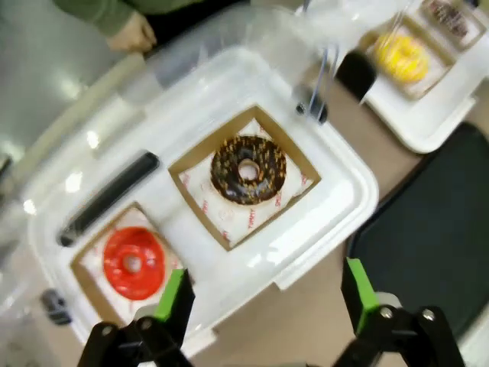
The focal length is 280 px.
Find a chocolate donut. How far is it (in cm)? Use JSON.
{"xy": [258, 152], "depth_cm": 33.2}
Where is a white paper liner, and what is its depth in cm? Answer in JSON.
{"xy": [234, 221], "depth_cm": 35.0}
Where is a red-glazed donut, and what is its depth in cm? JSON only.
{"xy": [133, 252], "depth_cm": 32.3}
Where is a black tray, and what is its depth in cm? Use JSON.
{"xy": [422, 248], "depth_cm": 33.0}
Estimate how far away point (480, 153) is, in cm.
34.3
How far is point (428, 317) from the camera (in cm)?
8.1
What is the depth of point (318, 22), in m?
0.408
